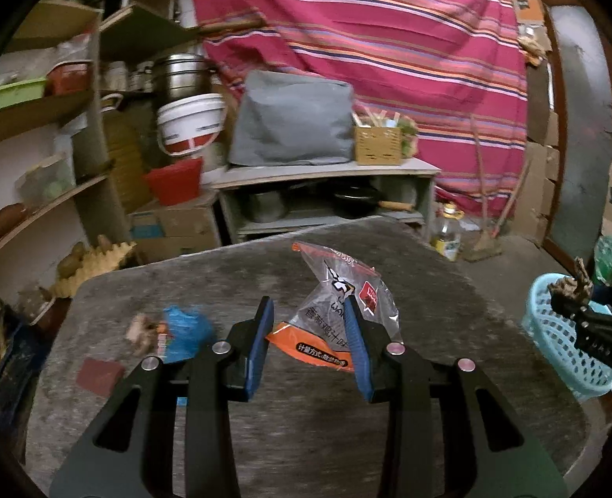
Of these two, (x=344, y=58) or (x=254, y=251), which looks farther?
(x=344, y=58)

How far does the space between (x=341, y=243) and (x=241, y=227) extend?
544 millimetres

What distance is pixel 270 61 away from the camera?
79.3cm

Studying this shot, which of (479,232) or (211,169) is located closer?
(211,169)

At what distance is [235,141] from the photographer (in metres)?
0.868

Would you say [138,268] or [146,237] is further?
[146,237]

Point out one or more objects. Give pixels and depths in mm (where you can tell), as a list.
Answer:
- grey table (308, 425): 172 mm
- clear-and-orange plastic snack wrapper (327, 319)

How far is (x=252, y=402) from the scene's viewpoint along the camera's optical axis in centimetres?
19.6

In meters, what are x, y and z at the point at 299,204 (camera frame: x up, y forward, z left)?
(0.186, 1.006, 0.029)

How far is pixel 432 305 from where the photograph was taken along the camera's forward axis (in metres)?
0.273

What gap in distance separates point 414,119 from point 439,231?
558 mm

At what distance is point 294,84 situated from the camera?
68.2 centimetres

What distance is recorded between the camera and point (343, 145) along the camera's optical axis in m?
0.755

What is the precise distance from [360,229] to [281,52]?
0.914 metres

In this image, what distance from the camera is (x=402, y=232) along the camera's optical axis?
428 millimetres

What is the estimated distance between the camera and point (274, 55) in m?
0.792

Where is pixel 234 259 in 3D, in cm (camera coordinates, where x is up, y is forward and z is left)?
(-1.8, 40.6, 12.3)

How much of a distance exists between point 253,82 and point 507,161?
4.816 feet
